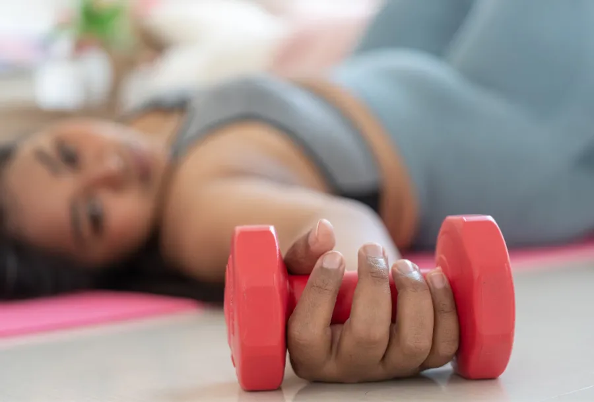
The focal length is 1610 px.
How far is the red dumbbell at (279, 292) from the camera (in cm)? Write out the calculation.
Opposite edges: (224, 310), (515, 295)
Actual span ≈ 12.9 cm
Span in pixels = √((515 − 224)² + (310 − 295)²) = 291 px
Depth = focal length × actual span / span in pixels = 1610 × 12.9 / 291 = 71.4 cm
